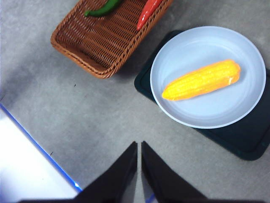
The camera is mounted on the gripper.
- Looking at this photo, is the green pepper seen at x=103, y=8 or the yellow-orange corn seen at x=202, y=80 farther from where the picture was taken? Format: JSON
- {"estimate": "green pepper"}
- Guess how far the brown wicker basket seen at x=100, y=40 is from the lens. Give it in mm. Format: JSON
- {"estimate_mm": 454}
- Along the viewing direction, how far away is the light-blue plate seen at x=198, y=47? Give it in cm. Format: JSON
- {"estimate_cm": 39}
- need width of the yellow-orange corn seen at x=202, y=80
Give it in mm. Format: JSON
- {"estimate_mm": 45}
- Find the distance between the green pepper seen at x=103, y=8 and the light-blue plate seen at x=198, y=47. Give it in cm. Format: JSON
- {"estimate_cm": 24}
